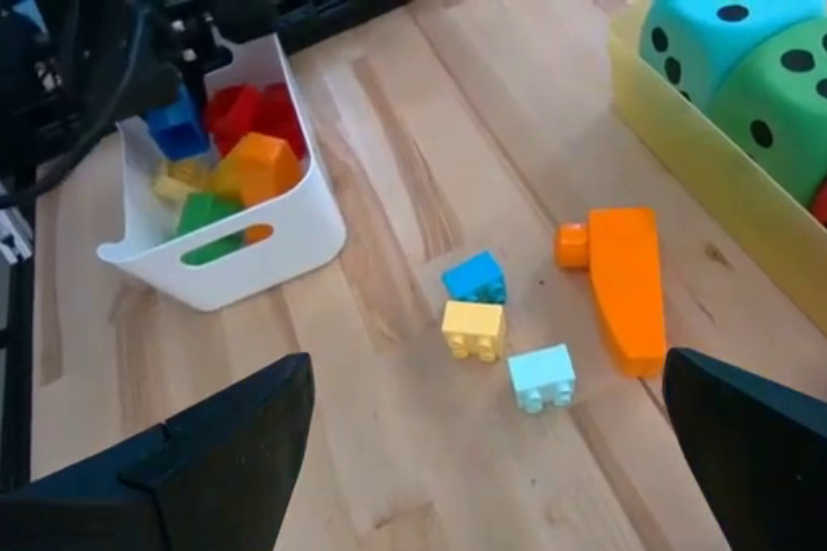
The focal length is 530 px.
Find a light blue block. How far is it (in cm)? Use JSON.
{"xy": [542, 367], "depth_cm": 27.4}
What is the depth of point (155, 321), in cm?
37.2
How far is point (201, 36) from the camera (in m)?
0.34
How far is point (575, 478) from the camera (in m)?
0.28
